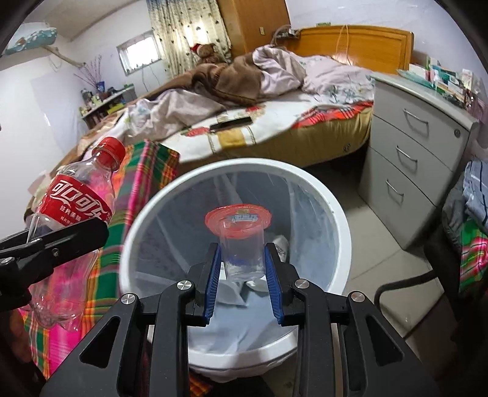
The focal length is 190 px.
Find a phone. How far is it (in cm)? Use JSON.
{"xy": [241, 122], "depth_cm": 63.1}
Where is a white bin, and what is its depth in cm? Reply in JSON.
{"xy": [171, 228], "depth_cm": 25.0}
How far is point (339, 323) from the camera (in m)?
0.06
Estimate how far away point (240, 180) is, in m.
0.26
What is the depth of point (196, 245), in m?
0.28
